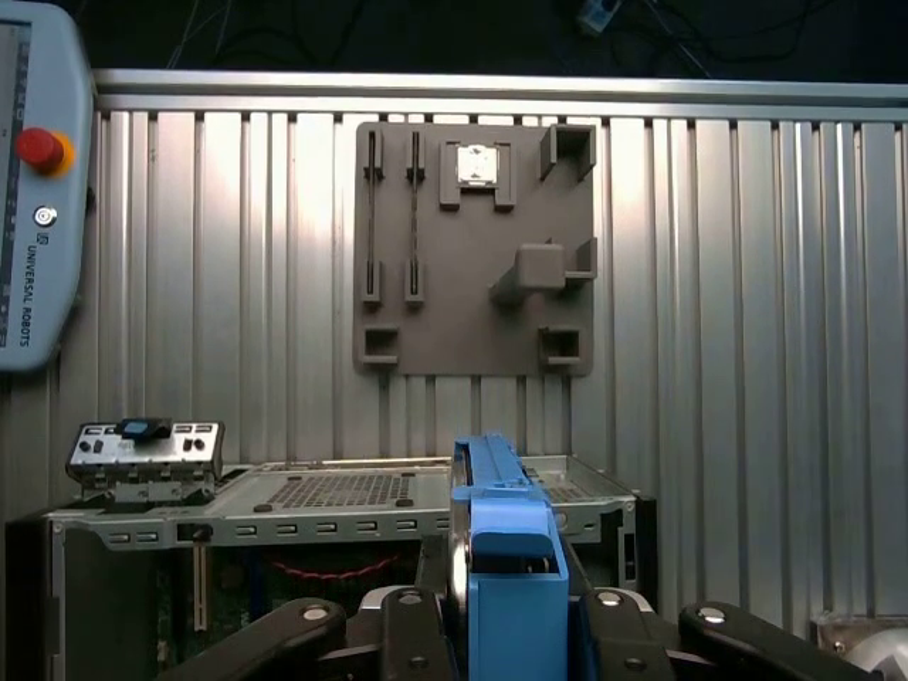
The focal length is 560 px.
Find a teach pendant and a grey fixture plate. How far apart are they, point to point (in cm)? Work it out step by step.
Teach pendant: at (34, 185), depth ≈ 44.1 cm
Grey fixture plate: at (475, 254), depth ≈ 48.4 cm
Gap across the image ≈ 35.6 cm
Depth gap = 48.4 - 44.1 = 4.3 cm
Total distance = sqrt(gap across the image^2 + depth gap^2) = sqrt(35.6^2 + 4.3^2) = 35.9 cm
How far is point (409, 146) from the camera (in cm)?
47.7
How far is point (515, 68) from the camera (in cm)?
131.6
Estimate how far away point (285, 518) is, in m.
0.31
